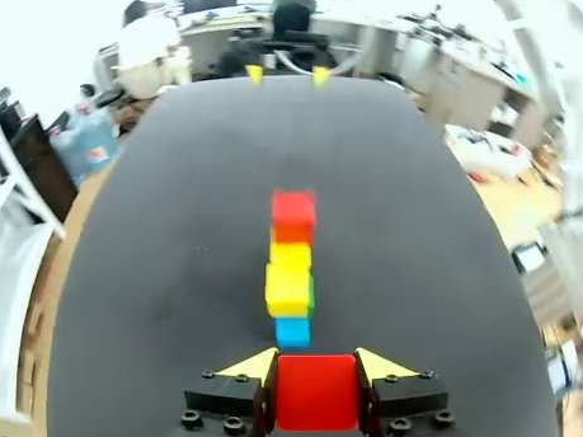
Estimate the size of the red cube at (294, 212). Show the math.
Real size ≈ 3.9 cm
Endpoints: (294, 192), (294, 242)
Apparent size = 242 - 192 = 50 px
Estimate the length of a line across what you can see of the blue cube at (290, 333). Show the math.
Real size ≈ 3.0 cm
Endpoints: (276, 333), (309, 333)
Apparent size = 309 - 276 = 33 px
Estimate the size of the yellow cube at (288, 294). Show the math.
Real size ≈ 3.7 cm
Endpoints: (288, 267), (288, 315)
Apparent size = 315 - 267 = 48 px
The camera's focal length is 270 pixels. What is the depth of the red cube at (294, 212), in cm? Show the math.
Depth = focal length · real size / apparent size = 270 · 3.9 / 50 = 21.1 cm
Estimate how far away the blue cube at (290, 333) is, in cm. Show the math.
Depth = focal length · real size / apparent size = 270 · 3.0 / 33 = 24.5 cm
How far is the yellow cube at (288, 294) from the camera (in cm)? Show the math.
Depth = focal length · real size / apparent size = 270 · 3.7 / 48 = 20.8 cm
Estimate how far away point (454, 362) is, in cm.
25.7
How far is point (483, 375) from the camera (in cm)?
24.8
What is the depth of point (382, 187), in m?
0.399
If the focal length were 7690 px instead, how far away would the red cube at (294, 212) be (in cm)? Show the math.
Depth = focal length · real size / apparent size = 7690 · 3.9 / 50 = 599.8 cm
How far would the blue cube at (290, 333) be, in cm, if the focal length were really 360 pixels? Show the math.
Depth = focal length · real size / apparent size = 360 · 3.0 / 33 = 32.7 cm
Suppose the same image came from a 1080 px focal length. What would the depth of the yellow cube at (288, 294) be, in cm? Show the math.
Depth = focal length · real size / apparent size = 1080 · 3.7 / 48 = 83.2 cm
